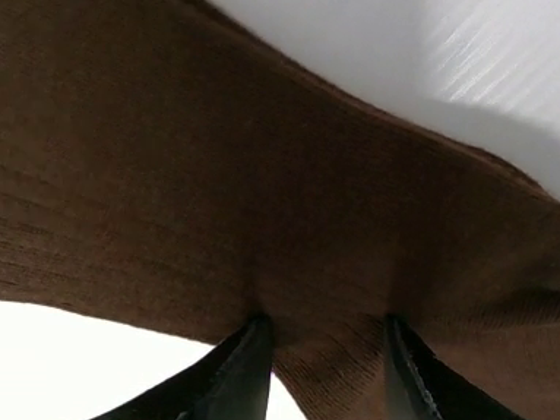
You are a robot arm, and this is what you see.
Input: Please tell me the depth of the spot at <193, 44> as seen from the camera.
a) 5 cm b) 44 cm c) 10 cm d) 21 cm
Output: c
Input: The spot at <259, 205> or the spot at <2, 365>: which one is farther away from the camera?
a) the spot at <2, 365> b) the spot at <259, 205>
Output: a
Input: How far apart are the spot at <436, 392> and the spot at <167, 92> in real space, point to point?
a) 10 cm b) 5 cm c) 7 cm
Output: c
